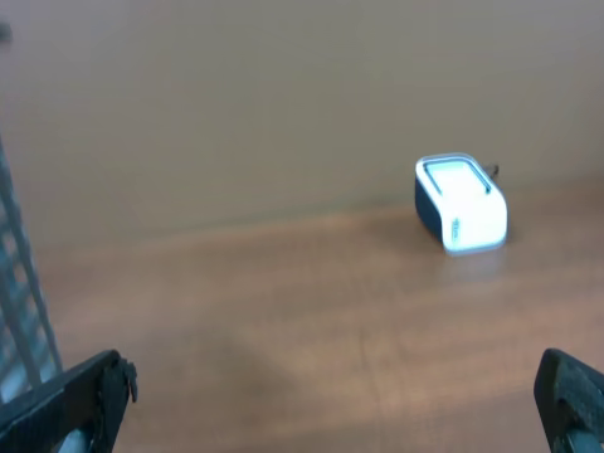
### Which is the closer of the two, the point at (x=251, y=69) or the point at (x=102, y=365)?
the point at (x=102, y=365)

### How far does the point at (x=537, y=132) lie from the point of view of this shot?
approx. 25.4 inches

### I need to know: is the point at (x=500, y=253) nearer the camera than the point at (x=291, y=213) is? Answer yes or no.
yes

### Guess how far the point at (x=145, y=127) is from the lens.
approx. 22.9 inches

### Measure the point at (x=537, y=132) to the point at (x=145, y=127), straight line.
approx. 24.1 inches

### What depth does the camera see the point at (x=527, y=58) at?
approx. 23.4 inches

### Roughly how far is the point at (x=291, y=213) from the point at (x=500, y=253) in the actual scene?
approx. 12.5 inches

### Estimate, in the real 3D scene, the distance from the point at (x=102, y=365) to the point at (x=251, y=69).
approx. 21.1 inches

